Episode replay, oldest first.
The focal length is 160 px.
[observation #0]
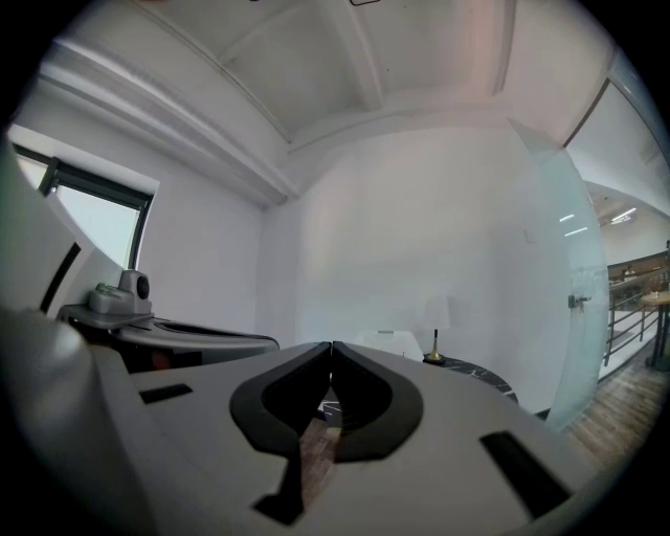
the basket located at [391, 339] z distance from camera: 0.727m
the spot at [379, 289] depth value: 1.030m
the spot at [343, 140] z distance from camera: 1.411m
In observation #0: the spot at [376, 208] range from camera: 1.119m
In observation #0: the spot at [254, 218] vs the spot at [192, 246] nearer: the spot at [192, 246]
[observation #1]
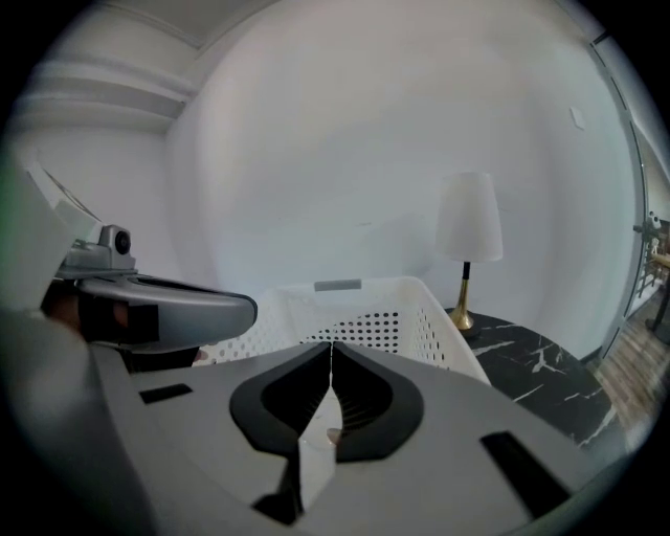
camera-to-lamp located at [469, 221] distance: 0.252m
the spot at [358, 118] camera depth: 0.363m
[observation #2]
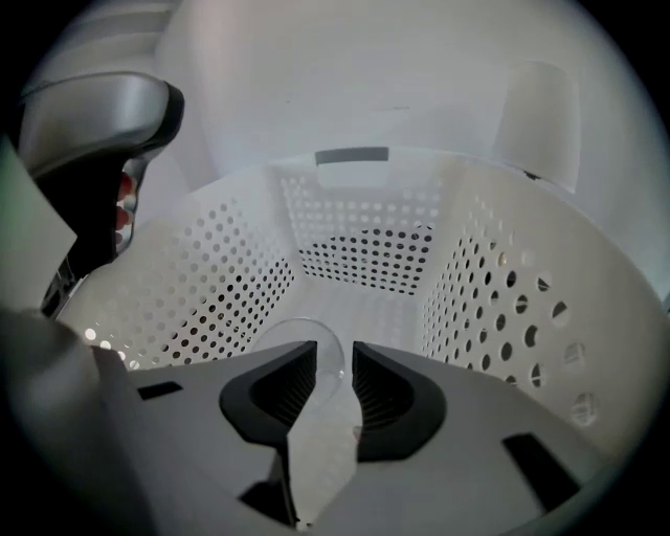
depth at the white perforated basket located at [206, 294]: 0.142m
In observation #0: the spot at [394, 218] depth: 1.058m
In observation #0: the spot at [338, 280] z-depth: 1.157m
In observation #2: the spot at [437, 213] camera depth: 0.144m
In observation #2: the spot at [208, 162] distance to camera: 0.542m
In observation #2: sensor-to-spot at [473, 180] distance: 0.101m
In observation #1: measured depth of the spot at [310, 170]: 0.446m
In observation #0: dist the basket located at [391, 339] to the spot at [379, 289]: 0.369m
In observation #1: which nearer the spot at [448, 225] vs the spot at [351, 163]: the spot at [448, 225]
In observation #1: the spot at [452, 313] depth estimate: 0.359m
